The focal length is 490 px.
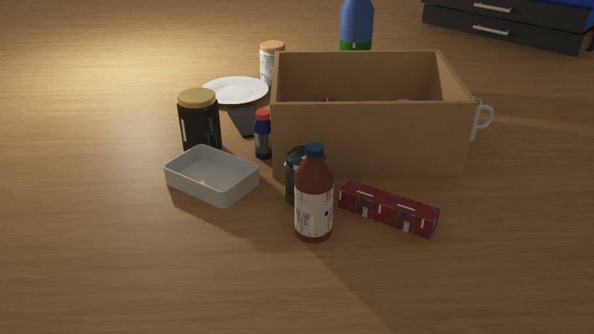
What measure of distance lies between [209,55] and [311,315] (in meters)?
1.145

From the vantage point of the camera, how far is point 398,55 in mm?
1199

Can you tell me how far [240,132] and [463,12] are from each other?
106.9 cm

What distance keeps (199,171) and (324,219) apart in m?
0.342

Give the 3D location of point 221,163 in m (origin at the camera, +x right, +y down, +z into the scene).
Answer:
(-0.165, -0.008, 1.076)

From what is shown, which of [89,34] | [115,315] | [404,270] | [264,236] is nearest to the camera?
[115,315]

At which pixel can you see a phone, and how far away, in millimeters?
[244,120], 1247 millimeters

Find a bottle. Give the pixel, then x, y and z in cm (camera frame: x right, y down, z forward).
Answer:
[262, 135], at (-7.4, -6.8, 106.9)

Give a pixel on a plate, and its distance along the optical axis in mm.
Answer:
(237, 89), 1416 mm

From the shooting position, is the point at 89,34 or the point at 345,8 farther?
the point at 89,34

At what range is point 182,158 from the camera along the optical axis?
3.452 feet

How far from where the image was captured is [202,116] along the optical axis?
1052mm

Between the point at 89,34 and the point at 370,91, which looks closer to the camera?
the point at 370,91

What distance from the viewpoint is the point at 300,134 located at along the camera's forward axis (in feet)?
3.237

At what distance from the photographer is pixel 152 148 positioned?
115.0 centimetres

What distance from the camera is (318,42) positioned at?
1773mm

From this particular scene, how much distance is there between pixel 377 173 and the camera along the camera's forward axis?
1.038 metres

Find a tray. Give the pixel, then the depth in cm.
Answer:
[212,174], 104.9 cm

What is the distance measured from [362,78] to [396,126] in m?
0.291

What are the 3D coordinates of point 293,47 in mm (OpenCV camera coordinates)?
(-13, -418, 1728)

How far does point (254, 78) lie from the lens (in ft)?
4.761
